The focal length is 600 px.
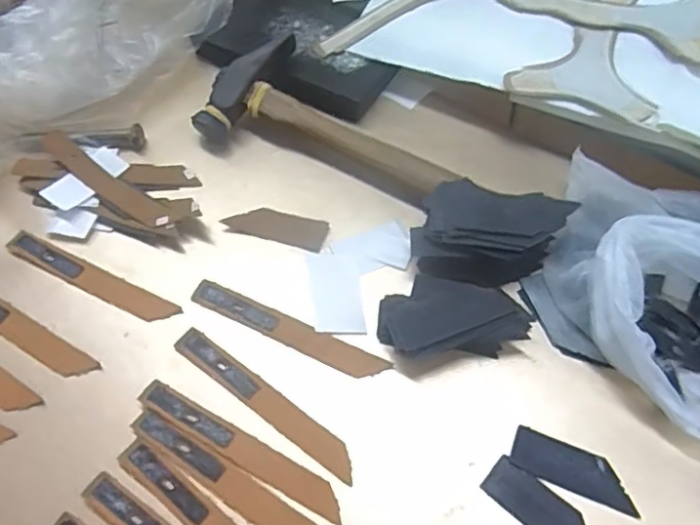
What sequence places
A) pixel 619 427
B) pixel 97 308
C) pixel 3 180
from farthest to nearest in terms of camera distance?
pixel 3 180 → pixel 97 308 → pixel 619 427

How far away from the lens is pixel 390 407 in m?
0.33

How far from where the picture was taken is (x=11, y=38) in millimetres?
396

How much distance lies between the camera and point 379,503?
1.009 feet

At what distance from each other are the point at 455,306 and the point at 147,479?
0.614 feet

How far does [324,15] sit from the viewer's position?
46.8cm

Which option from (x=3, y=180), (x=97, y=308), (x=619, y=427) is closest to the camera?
(x=619, y=427)

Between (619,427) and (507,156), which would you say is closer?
(619,427)

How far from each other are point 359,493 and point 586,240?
200 millimetres

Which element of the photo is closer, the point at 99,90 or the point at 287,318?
the point at 287,318

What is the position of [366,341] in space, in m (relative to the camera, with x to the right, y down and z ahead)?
(0.010, 0.046, 0.355)

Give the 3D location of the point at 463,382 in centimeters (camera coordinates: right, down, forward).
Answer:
(6.4, 6.8, 34.1)

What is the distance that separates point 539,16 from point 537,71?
5.5 cm

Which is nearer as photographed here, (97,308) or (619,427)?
(619,427)

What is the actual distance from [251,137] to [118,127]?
9.7 cm

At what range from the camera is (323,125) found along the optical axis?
41.9 cm

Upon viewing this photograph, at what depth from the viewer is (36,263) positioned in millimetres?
386

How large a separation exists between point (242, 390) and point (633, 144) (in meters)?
0.29

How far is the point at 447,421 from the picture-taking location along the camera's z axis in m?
0.33

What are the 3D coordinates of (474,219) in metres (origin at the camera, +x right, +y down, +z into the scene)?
(0.073, -0.026, 0.354)

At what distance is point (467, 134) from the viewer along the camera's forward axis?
0.43m

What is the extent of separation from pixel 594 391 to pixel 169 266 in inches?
10.45

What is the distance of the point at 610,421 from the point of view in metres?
0.33
